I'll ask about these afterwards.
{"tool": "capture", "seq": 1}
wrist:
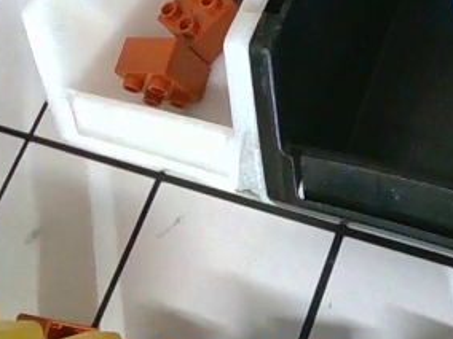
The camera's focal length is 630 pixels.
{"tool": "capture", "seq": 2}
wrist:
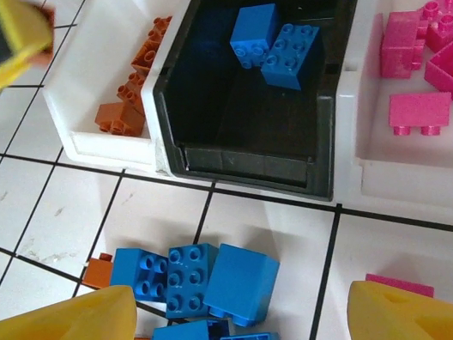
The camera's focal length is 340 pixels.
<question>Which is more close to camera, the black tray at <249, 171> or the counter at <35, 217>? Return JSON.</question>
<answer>{"answer": "black tray"}</answer>
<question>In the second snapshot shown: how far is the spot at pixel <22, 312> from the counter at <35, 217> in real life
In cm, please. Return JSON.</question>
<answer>{"answer_cm": 9.2}</answer>
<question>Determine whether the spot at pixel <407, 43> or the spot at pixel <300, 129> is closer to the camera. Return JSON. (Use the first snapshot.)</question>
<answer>{"answer": "spot at pixel <300, 129>"}</answer>
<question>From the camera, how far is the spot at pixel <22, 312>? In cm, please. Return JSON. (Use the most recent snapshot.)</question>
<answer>{"answer_cm": 30.4}</answer>
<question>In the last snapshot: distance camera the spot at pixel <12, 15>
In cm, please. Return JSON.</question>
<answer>{"answer_cm": 16.9}</answer>
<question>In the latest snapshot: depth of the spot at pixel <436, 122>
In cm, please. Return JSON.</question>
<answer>{"answer_cm": 19.0}</answer>
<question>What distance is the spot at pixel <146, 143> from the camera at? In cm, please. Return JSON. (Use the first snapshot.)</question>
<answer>{"answer_cm": 27.7}</answer>
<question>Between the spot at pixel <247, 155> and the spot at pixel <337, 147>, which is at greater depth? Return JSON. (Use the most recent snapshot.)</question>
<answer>{"answer": "spot at pixel <247, 155>"}</answer>
